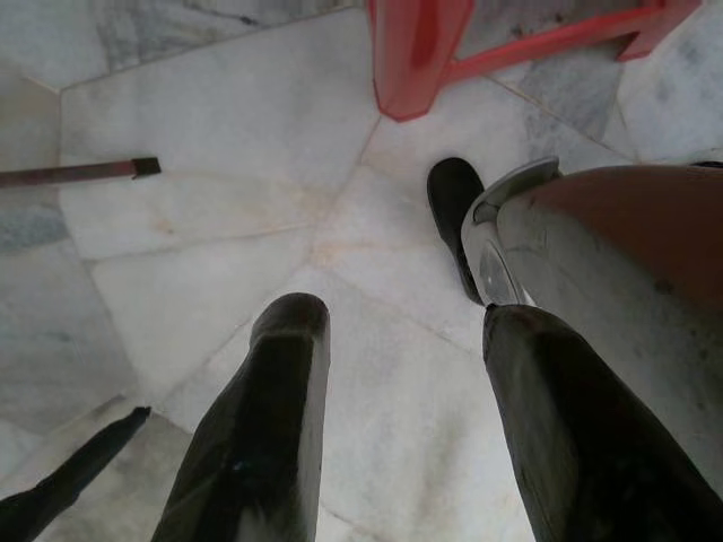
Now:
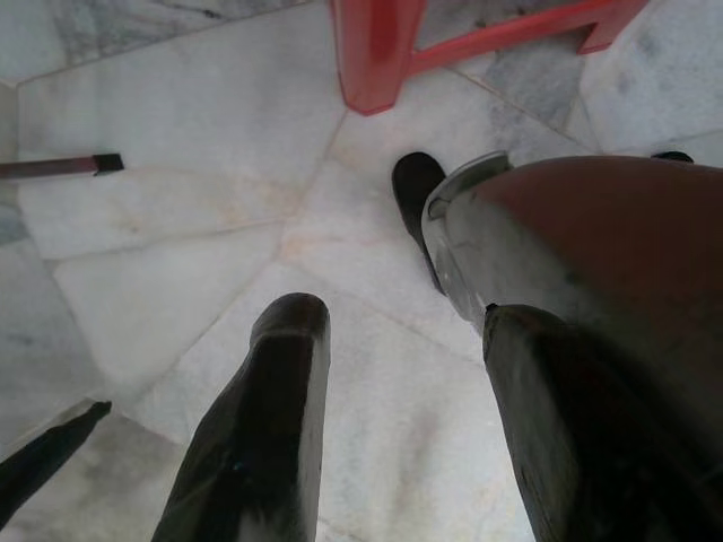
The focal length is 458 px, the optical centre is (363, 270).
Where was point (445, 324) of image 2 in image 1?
[474, 331]
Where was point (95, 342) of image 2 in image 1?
[129, 341]
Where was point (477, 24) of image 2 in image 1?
[513, 31]
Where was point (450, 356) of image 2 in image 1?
[478, 363]
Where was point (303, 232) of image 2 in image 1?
[334, 236]
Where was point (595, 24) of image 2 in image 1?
[637, 32]
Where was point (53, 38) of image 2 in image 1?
[96, 45]
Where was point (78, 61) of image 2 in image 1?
[119, 67]
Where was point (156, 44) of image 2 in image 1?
[194, 50]
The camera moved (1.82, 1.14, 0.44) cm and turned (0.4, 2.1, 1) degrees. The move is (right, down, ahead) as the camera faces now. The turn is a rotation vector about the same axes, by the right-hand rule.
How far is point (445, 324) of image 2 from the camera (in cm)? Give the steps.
Match in image 1: (474, 331)
Lens distortion: small
Without the rotation = (474, 331) rotated by (-0.4, -2.1, -1) degrees = (458, 332)
Shift in x = 458 - 445 = 13 px
Pixels from centre = 458 - 363 = 95 px
Depth = (focal length * move right - pixels from centre * move ahead) / shift = (458 * 1.82 - 95 * 0.44) / 13 = (833.56 - 41.8) / 13 = 791.76 / 13 = 60.9 cm
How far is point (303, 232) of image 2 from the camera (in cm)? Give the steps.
Match in image 1: (334, 236)
Lens distortion: small
Without the rotation = (334, 236) rotated by (-0.4, -2.1, -1) degrees = (317, 240)
Shift in x = 317 - 303 = 14 px
Pixels from centre = 317 - 363 = -46 px
Depth = (focal length * move right - pixels from centre * move ahead) / shift = (458 * 1.82 - (-46) * 0.44) / 14 = (833.56 - (-20.24)) / 14 = 853.8 / 14 = 61.0 cm
